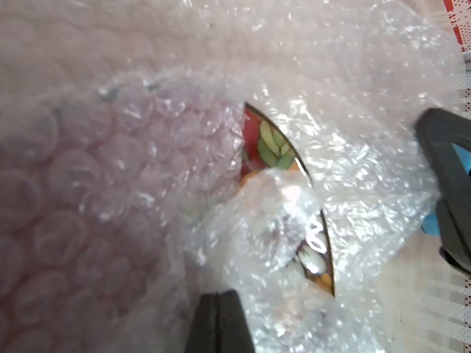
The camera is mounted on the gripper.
The distance from the fingertips to the bubble wrap located at column 42, row 38 is 3.5 inches.
